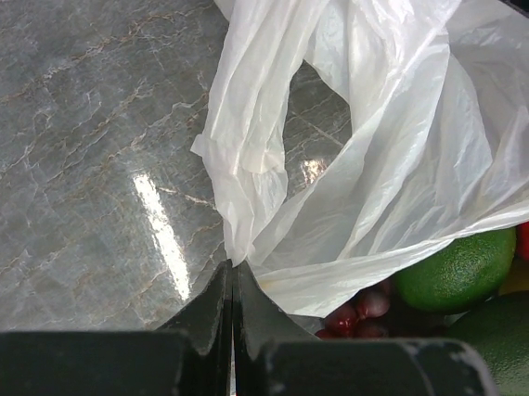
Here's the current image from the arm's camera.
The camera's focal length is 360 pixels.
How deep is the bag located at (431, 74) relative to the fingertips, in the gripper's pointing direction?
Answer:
3.1 in.
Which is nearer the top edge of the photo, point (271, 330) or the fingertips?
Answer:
The fingertips.
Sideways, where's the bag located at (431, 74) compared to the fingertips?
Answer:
3.6 in to the right.
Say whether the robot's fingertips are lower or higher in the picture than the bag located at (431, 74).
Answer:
Lower.
